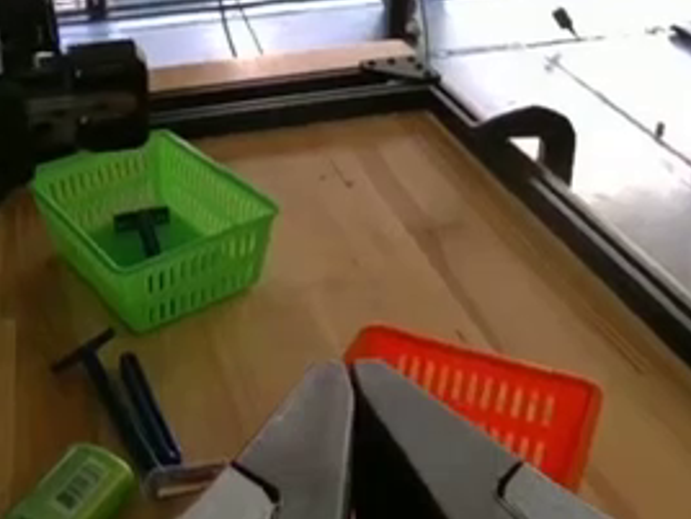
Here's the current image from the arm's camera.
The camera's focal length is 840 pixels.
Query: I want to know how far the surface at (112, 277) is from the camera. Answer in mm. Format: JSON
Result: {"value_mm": 464}
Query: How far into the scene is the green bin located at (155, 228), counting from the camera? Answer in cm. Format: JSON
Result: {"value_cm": 58.3}
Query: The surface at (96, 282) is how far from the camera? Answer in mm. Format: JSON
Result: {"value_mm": 501}
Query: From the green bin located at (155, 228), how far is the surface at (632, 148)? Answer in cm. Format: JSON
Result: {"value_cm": 231.7}
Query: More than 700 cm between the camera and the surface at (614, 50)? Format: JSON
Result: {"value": false}
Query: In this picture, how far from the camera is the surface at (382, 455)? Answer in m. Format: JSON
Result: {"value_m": 0.084}
